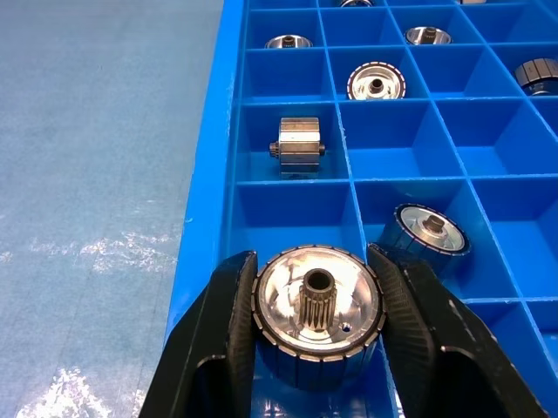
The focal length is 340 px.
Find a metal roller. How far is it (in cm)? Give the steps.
Location: (419, 230)
Edges: (392, 221), (465, 255)
Apparent size = √((465 - 392)² + (255 - 221)²) = 81 px
True size ≈ 3.2 cm
Distance = focal length × true size / apparent size = 340 × 3.2 / 81 = 13.4 cm
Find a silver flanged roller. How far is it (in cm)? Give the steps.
Location: (318, 308)
Edges: (306, 246), (333, 388)
Apparent size = √((333 - 306)² + (388 - 246)²) = 145 px
True size ≈ 4.1 cm
Distance = focal length × true size / apparent size = 340 × 4.1 / 145 = 9.6 cm
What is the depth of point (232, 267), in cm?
9.1
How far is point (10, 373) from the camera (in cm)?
15.4
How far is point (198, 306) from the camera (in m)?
0.07
